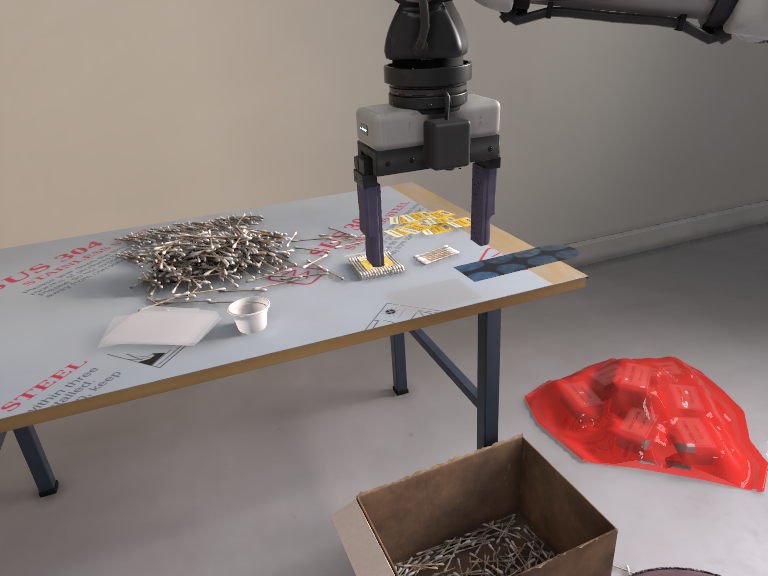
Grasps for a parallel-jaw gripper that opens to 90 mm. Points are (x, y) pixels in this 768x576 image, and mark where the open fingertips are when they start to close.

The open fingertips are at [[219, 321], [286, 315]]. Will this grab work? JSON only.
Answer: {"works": true}

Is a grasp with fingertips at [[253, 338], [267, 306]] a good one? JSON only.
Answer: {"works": true}

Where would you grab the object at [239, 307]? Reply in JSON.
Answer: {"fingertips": [[222, 327], [280, 316]]}

